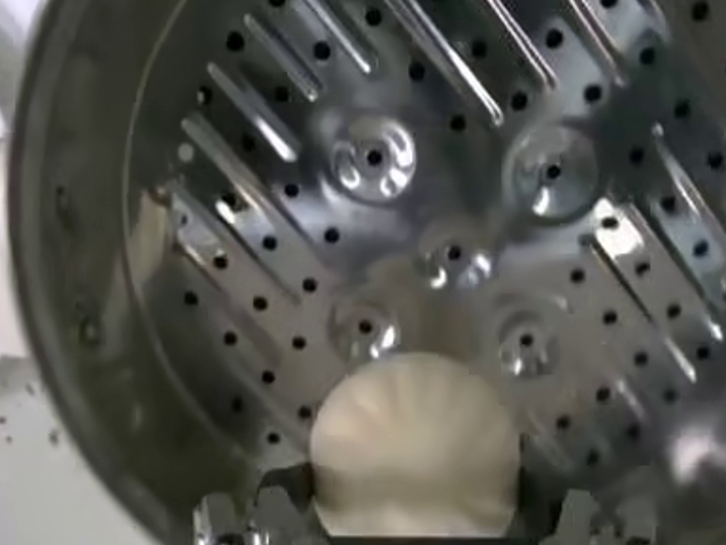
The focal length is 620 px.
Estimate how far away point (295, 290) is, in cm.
26.8
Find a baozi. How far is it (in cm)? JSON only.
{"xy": [416, 449], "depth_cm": 22.4}
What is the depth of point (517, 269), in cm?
25.8
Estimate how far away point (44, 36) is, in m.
0.170
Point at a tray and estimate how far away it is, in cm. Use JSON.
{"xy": [530, 209], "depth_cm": 25.0}
